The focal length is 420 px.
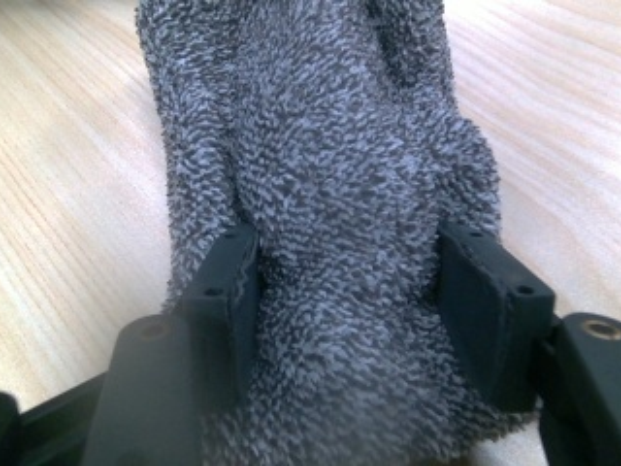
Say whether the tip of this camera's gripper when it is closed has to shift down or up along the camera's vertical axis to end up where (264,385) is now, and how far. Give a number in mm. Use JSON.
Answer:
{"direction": "down", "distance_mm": 21}

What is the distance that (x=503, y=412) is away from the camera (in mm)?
73

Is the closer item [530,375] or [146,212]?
[530,375]

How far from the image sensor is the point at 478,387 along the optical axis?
0.251 feet

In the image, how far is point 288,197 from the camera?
93mm

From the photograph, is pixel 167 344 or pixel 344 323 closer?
pixel 167 344

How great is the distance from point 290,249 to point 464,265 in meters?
0.036

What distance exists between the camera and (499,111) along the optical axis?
0.467 feet

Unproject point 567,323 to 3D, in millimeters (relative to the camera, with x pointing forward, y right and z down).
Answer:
(66, 41, 14)

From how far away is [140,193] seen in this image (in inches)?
5.11

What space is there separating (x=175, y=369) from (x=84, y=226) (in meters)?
0.085

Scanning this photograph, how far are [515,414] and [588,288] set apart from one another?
0.053 metres

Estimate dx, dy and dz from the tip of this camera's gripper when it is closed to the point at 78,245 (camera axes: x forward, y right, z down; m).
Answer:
(0.010, -0.077, -0.005)

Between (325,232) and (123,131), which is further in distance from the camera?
(123,131)

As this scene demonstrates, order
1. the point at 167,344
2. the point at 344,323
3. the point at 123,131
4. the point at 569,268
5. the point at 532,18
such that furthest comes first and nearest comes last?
the point at 532,18
the point at 123,131
the point at 569,268
the point at 344,323
the point at 167,344

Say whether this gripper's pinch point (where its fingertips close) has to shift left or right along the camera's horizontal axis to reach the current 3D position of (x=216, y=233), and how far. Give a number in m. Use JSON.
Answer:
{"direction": "left", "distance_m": 0.030}

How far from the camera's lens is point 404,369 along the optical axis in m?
0.082

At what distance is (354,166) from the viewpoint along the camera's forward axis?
93 mm

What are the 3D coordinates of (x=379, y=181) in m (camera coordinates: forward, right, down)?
(0.092, 0.015, -0.011)

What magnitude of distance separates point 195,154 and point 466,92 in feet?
0.326

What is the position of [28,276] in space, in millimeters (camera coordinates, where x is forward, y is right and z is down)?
(118, -80, 12)

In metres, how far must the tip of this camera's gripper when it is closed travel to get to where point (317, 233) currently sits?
0.024

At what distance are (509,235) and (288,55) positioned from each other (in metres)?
0.079

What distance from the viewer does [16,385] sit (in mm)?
105

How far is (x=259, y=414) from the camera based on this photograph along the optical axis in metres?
0.078

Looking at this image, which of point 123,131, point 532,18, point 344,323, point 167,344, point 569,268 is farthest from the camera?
point 532,18
